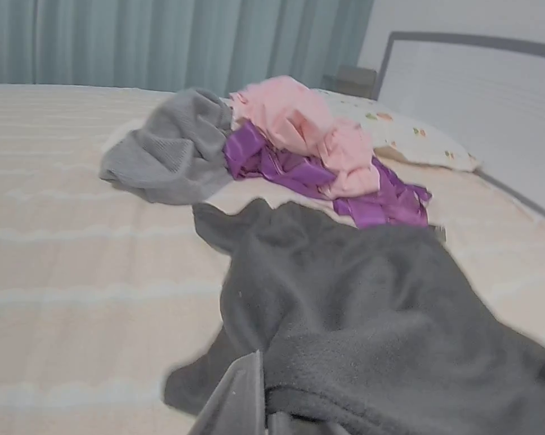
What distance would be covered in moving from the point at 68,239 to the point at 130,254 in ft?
0.200

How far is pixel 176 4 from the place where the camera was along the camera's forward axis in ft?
3.729

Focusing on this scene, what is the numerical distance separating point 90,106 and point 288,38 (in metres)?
1.128

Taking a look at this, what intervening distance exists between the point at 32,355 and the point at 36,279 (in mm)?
68

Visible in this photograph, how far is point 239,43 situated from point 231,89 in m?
0.239

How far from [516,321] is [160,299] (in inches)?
13.81

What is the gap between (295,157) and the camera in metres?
0.431

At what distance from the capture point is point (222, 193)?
36.8cm

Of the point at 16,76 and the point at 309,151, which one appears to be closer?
the point at 309,151

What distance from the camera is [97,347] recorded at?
0.503 feet

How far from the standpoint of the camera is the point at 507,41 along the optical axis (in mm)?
659

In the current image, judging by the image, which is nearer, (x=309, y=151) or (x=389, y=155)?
(x=309, y=151)

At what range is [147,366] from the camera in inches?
6.02

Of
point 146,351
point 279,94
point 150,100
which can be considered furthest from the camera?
point 150,100

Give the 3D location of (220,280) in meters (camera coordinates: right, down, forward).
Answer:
(-0.042, 0.051, 0.231)

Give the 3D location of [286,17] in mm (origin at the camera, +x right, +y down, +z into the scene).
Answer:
(77, -1030, 1320)

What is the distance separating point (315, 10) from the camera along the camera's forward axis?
1346 mm

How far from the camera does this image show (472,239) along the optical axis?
402mm

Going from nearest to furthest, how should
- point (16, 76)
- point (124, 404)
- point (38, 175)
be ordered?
point (124, 404)
point (38, 175)
point (16, 76)

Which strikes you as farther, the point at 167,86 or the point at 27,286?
the point at 167,86

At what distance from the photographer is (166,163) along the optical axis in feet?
1.052

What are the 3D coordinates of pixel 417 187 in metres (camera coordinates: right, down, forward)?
(0.273, -0.056, 0.515)

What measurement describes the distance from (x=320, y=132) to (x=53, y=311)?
14.07 inches
